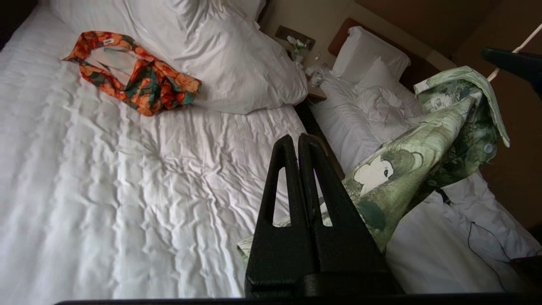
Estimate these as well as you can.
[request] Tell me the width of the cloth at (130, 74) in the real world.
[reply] about 19.8cm
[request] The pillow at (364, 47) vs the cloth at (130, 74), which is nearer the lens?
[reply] the cloth
